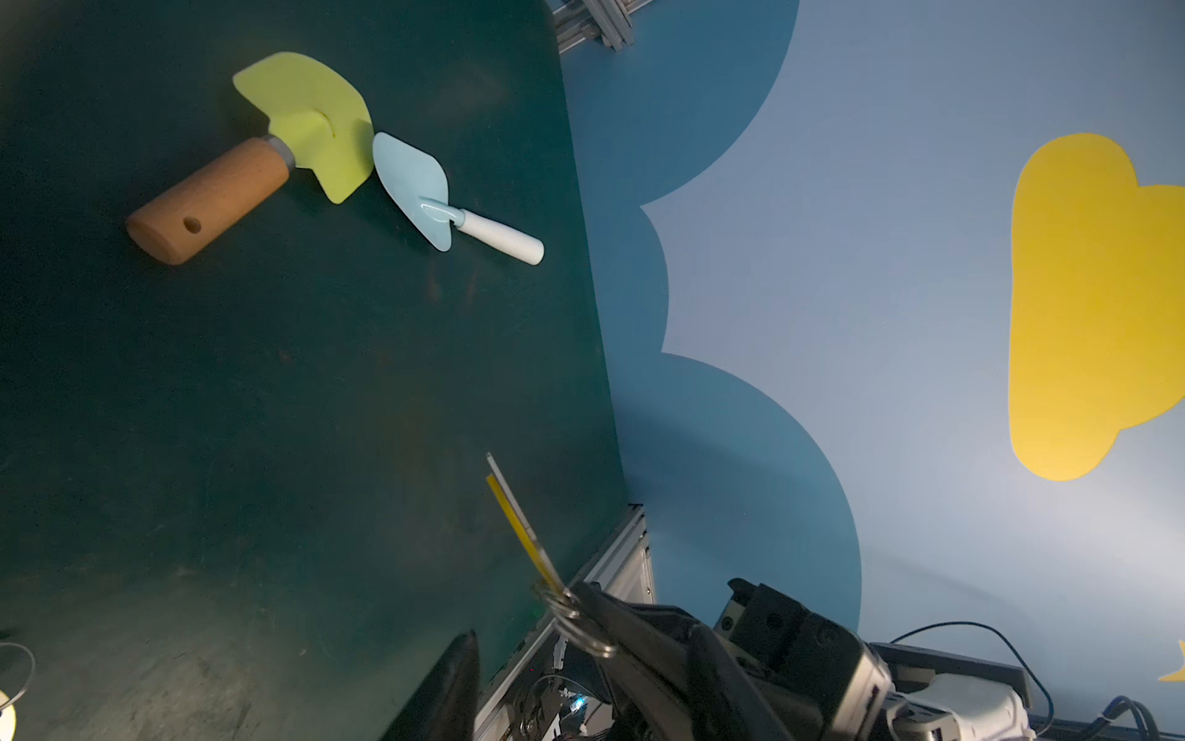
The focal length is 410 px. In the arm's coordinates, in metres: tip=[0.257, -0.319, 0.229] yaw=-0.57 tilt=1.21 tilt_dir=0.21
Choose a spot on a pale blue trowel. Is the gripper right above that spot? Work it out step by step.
Pale blue trowel: pixel (413, 178)
Where the gripper would land: (168, 591)
Error right in the image ≈ 0.086 m
Error up in the image ≈ 0.268 m
Image right, in the arm's axes = (cos(yaw), sin(yaw)) = (cos(-0.57), sin(-0.57)) = (0.842, -0.540)
Image up, in the arm's axes = (-sin(yaw), cos(yaw)) = (0.540, 0.842)
Move = error right × image right + error up × image up = 0.086 × (0.842, -0.540) + 0.268 × (0.540, 0.842) = (0.217, 0.179) m
Target = tip + move = (0.257, -0.319) + (0.217, 0.179) = (0.474, -0.140) m
Distance to move = √(0.217² + 0.179²) = 0.281 m
Lined up (within 0.02 m)? 0.281 ≥ 0.02, so no
